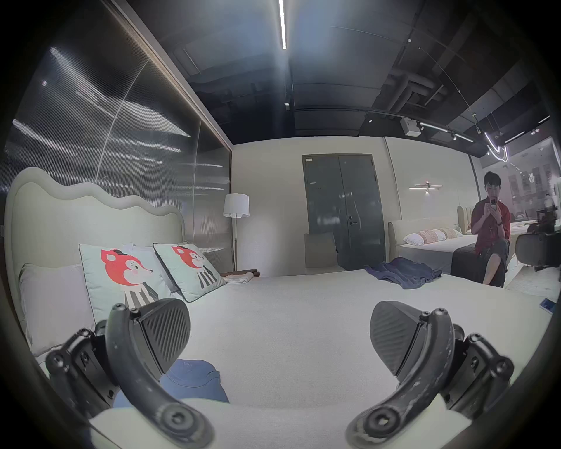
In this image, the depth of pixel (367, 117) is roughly 211.4 centimetres.
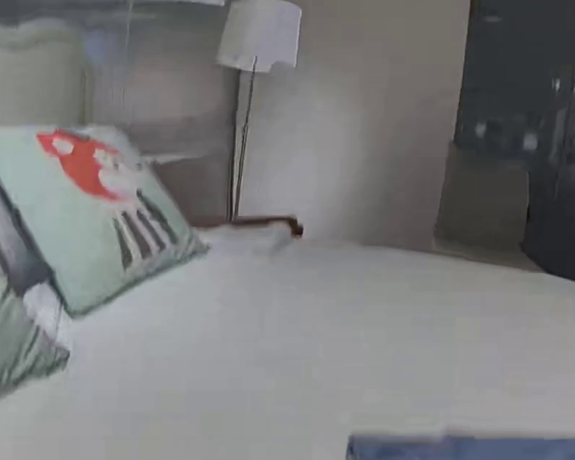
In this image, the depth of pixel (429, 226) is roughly 251.2 centimetres.
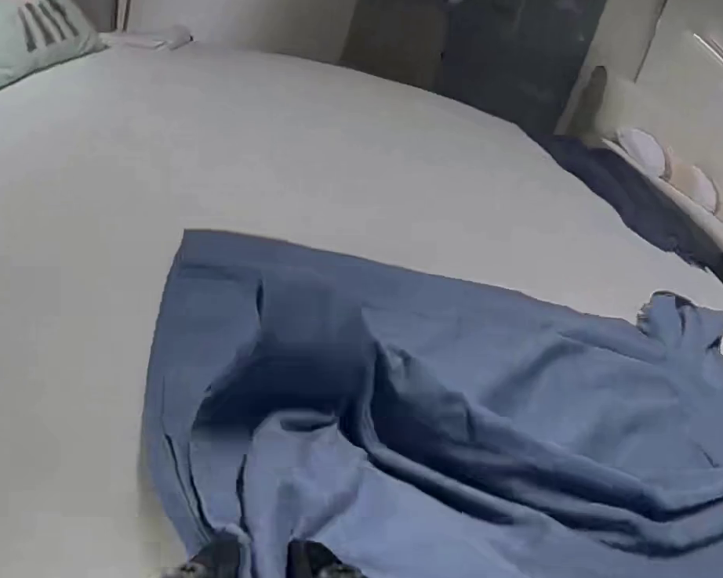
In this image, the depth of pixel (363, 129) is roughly 62.4 centimetres.
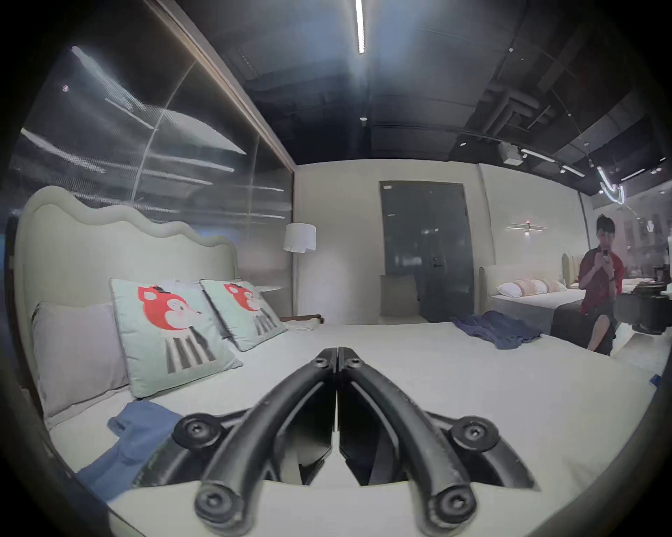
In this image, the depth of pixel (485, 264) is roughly 258.3 centimetres.
